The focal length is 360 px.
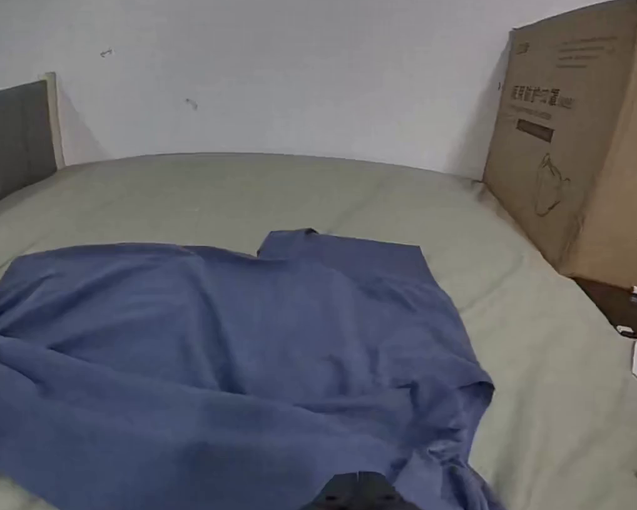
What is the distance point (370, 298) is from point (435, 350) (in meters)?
0.093

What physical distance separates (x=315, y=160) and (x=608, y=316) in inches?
32.93

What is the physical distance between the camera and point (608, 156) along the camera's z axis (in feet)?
1.362

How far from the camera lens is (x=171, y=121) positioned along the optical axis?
109.6cm

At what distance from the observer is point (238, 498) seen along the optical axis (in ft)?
0.536

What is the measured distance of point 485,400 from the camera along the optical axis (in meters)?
0.256

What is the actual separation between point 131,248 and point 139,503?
1.211ft

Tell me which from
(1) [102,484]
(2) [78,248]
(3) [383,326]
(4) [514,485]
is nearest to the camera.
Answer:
(1) [102,484]

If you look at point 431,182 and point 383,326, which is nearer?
point 383,326

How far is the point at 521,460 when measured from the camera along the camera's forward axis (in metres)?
0.207

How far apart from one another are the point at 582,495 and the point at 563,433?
0.207 ft

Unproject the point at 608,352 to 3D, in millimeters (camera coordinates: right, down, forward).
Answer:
(354, 102, 325)

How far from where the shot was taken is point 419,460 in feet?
0.625

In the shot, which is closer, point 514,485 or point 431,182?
point 514,485

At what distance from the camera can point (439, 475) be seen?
18.4 centimetres

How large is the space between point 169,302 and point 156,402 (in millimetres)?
146

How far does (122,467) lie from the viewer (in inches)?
6.97

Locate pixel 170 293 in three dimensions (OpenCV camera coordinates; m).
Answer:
(-0.160, 0.036, 0.363)

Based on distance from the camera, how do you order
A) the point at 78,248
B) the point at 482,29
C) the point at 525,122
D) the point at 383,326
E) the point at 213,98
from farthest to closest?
the point at 213,98 → the point at 482,29 → the point at 525,122 → the point at 78,248 → the point at 383,326

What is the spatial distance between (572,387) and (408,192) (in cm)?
58.6

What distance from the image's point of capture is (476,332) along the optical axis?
347mm

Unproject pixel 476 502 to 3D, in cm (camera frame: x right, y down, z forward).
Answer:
(9.8, 15.0, 16.7)

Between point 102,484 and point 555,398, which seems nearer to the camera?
point 102,484
